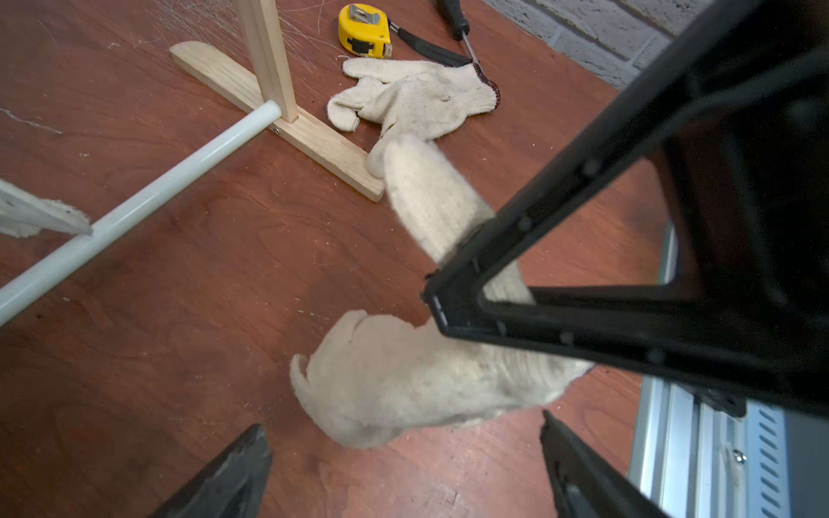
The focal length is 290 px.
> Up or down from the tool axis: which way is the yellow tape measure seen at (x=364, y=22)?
up
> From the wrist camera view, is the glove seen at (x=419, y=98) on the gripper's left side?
no
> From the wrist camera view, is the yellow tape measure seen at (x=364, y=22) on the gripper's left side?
yes
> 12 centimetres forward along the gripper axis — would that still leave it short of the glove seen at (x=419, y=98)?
yes
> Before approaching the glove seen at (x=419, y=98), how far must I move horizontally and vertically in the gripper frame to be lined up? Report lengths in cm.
right 1.1 and up 9.8
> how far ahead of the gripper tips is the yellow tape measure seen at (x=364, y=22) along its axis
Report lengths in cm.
32.9
